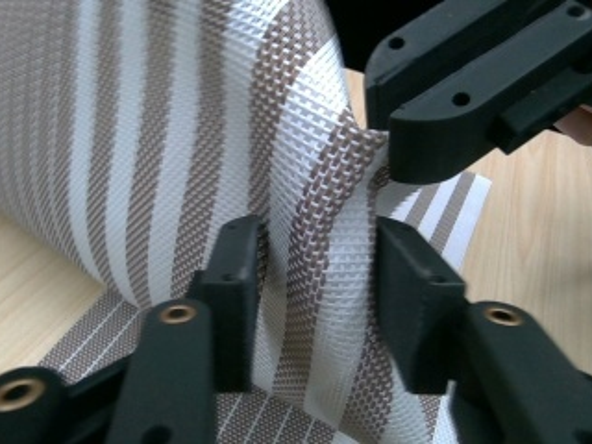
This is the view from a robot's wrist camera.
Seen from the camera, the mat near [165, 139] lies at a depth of 15.1 centimetres.
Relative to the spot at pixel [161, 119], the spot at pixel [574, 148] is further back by 26.3 centimetres.
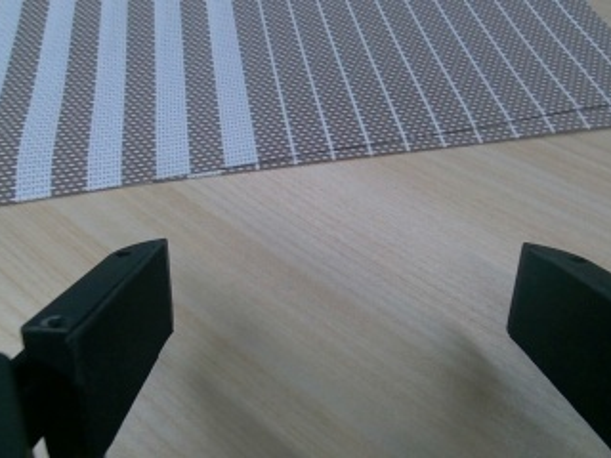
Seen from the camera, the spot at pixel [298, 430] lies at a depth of 10.0 centimetres.
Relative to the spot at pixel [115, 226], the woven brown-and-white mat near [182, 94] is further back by 2.8 centimetres.
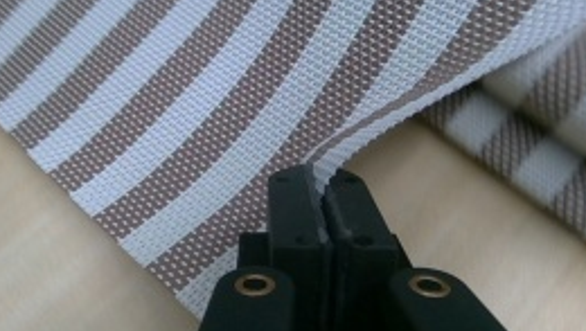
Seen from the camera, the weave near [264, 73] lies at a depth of 14.6 centimetres.
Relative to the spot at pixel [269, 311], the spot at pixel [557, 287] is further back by 6.9 centimetres.
